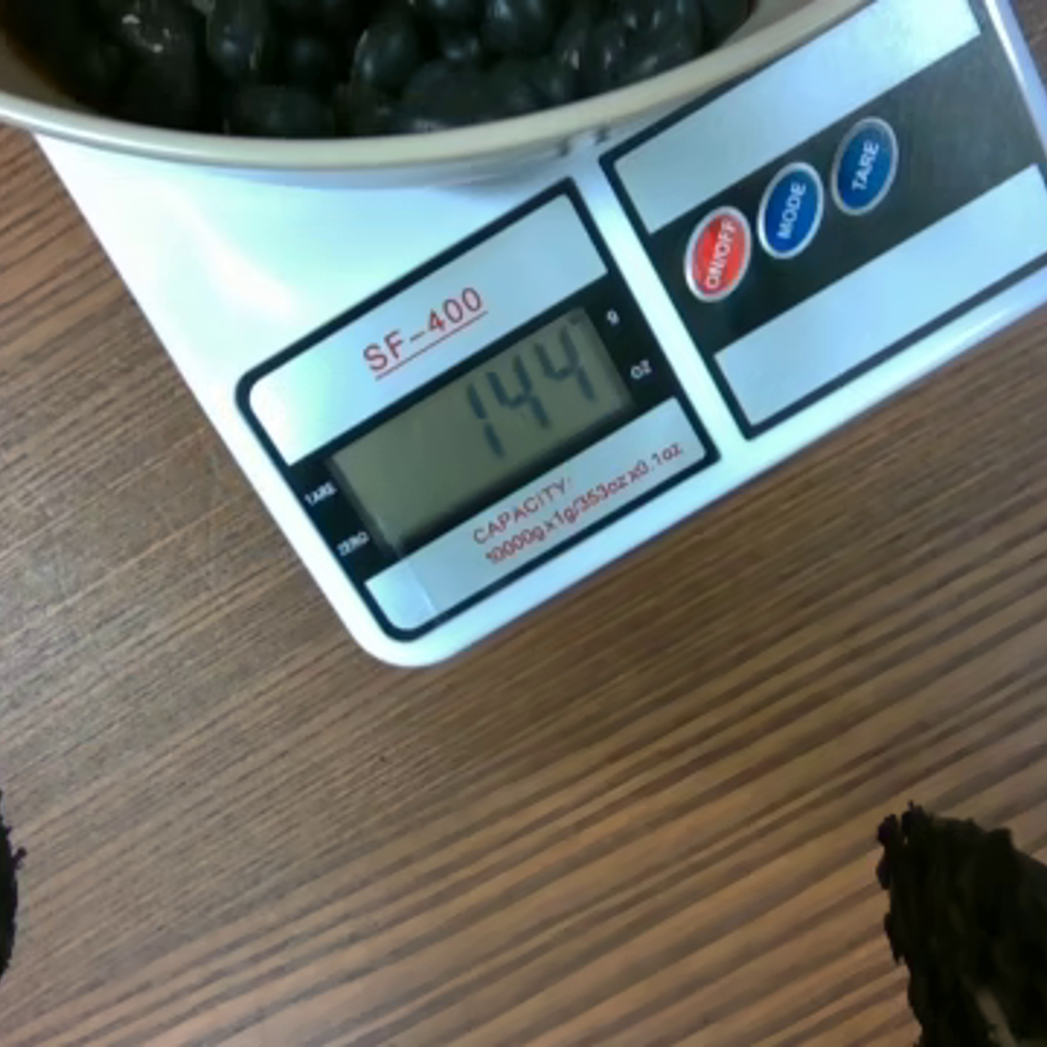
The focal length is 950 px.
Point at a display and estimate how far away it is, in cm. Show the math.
Position in the image: (475, 437)
Edges: (362, 507), (607, 356)
Apparent span = √((607 - 362)² + (507 - 356)²) = 288 px
Real span ≈ 5.0 cm
Distance from the camera = focal length · real span / apparent span = 950 · 5.0 / 288 = 16.5 cm
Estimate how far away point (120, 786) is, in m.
0.19
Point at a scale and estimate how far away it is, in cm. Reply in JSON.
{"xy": [507, 362], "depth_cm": 16.3}
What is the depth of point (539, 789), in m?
0.19
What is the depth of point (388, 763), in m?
0.19
